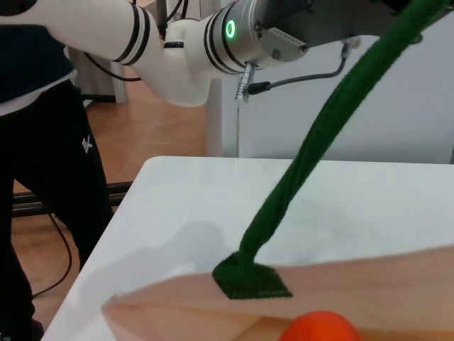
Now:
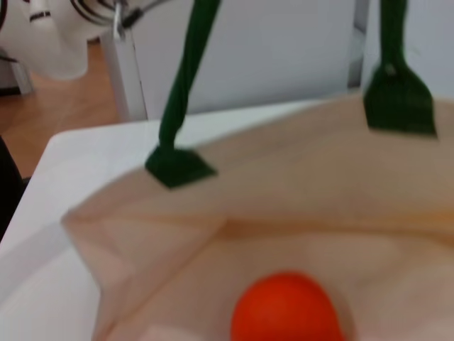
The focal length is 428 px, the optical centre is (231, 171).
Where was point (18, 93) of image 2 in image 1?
[113, 101]
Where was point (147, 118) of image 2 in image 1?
[238, 156]
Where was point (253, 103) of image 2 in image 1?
[346, 154]
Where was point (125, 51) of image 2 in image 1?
[229, 89]
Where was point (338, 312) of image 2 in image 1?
out of view
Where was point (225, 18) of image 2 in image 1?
[332, 68]
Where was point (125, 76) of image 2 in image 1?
[225, 112]
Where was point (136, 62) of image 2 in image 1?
[237, 100]
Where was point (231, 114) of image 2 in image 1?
[322, 163]
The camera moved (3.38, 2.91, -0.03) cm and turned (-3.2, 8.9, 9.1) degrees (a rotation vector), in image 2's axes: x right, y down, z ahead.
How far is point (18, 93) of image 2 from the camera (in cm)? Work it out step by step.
Same point in image 1: (113, 101)
Lens distortion: small
Corrected for the turn = (113, 101) rotated by (3.2, -8.9, -9.1) degrees = (24, 98)
Disparity in x = 24 − 18 = 6 px, too small to triangulate
Depth ≈ 286.2 cm
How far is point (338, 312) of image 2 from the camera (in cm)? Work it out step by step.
Same point in image 1: out of view, so can't triangulate
Depth ≈ 38.6 cm
